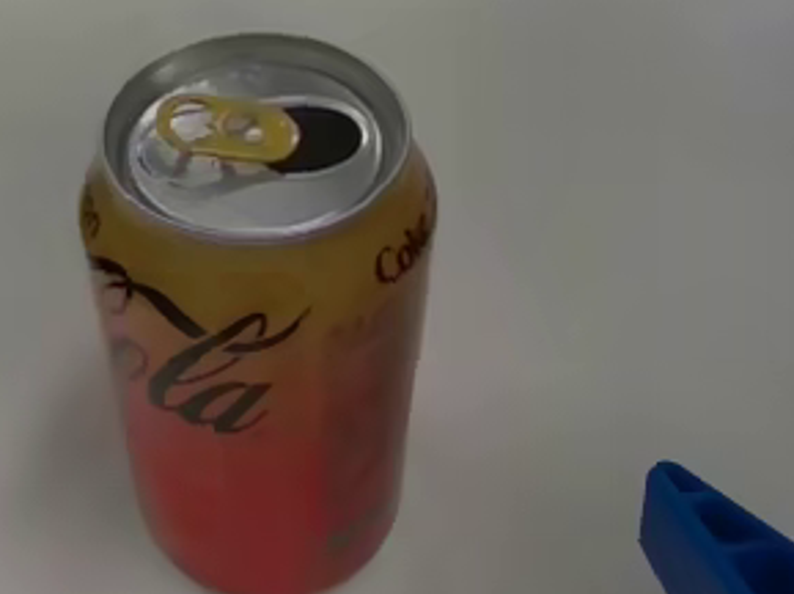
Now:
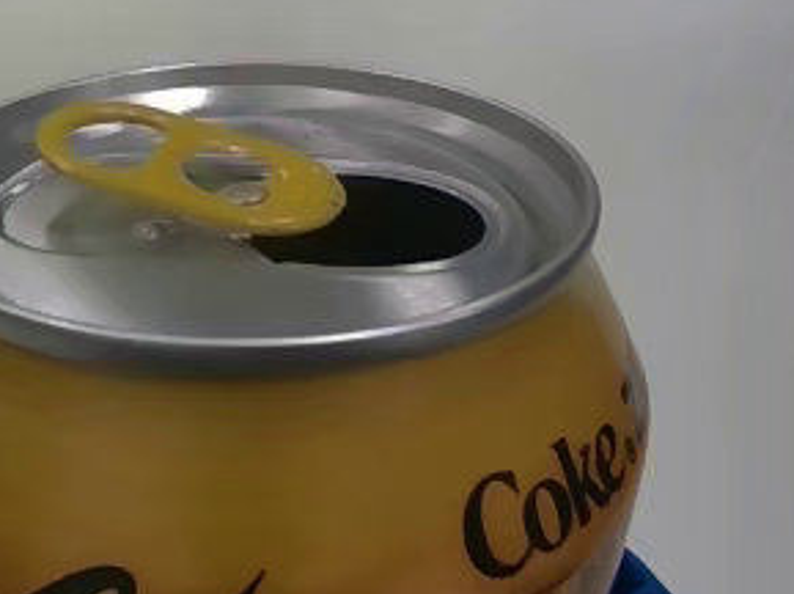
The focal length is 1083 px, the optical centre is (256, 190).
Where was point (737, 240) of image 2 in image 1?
[584, 172]
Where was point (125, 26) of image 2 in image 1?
[81, 17]
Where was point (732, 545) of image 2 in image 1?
[543, 403]
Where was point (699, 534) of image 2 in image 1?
[517, 395]
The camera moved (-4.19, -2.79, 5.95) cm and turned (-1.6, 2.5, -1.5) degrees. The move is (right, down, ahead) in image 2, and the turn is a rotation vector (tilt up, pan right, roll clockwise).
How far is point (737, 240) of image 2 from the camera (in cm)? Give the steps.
Match in image 1: (584, 172)
Lens distortion: small
Corrected for the turn = (584, 172) rotated by (1.6, -2.5, 1.5) degrees = (534, 150)
Parallax in x = 534 - 737 = -203 px
Pixels from centre = 534 - 256 = 278 px
Depth = (focal length × move right - pixels from centre × move ahead) / parallax = (1083 × (-4.19) - 278 × 5.95) / (-203) = (-4537.77 - 1654.1) / (-203) = -6191.87 / (-203) = 30.5 cm
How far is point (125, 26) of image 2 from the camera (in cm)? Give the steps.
Match in image 1: (81, 17)
Lens distortion: small
Corrected for the turn = (81, 17) rotated by (1.6, -2.5, 1.5) degrees = (36, -21)
Parallax in x = 36 - 125 = -89 px
Pixels from centre = 36 - 256 = -220 px
Depth = (focal length × move right - pixels from centre × move ahead) / parallax = (1083 × (-4.19) - (-220) × 5.95) / (-89) = (-4537.77 - (-1309)) / (-89) = -3228.77 / (-89) = 36.3 cm
